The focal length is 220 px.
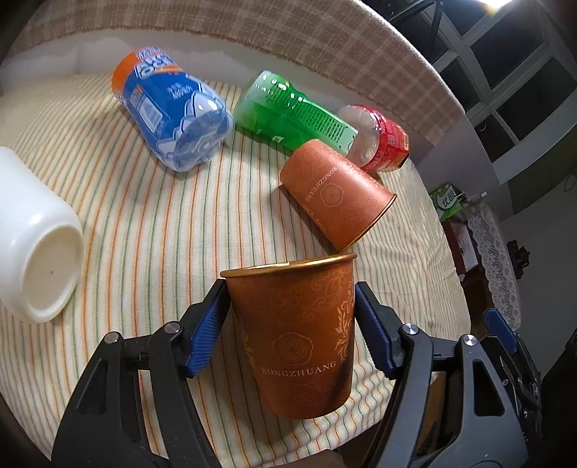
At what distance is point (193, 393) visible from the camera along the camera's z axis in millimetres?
98

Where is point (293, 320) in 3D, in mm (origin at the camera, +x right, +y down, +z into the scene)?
(2, 38, 85)

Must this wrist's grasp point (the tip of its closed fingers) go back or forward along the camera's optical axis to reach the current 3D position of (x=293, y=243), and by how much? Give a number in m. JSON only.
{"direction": "forward", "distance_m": 0.055}

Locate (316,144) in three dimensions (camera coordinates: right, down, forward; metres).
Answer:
(0.023, -0.069, 0.175)

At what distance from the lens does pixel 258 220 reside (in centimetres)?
17.9

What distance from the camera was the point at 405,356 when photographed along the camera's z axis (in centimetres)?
6.3

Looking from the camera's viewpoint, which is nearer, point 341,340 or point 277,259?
point 341,340

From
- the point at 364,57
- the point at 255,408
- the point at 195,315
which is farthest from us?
the point at 364,57

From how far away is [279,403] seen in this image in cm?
8.8

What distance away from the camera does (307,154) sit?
6.73 inches

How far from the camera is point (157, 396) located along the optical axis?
4.1 centimetres

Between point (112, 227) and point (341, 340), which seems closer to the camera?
point (341, 340)

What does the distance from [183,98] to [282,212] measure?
0.124 meters

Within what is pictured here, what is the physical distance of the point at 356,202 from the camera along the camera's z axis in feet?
0.514

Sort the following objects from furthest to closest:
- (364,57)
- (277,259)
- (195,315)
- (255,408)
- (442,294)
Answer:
(442,294)
(364,57)
(277,259)
(255,408)
(195,315)

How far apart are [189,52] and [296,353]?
1.079ft

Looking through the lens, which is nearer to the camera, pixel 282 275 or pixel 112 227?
pixel 282 275

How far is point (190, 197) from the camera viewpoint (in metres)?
0.158

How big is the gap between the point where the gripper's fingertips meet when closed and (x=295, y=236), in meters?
0.065

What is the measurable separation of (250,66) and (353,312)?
308mm

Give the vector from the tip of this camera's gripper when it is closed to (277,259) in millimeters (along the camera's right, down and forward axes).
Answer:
(-9, -11, 40)

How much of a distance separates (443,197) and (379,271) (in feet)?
2.141

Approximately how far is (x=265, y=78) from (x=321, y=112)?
0.065m

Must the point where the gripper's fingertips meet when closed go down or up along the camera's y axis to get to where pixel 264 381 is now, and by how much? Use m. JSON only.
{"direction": "down", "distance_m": 0.043}

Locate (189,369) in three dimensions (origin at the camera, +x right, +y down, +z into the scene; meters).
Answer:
(-0.035, 0.050, 0.061)

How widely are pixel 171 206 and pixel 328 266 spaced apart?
12.2 centimetres

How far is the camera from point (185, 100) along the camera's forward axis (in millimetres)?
115
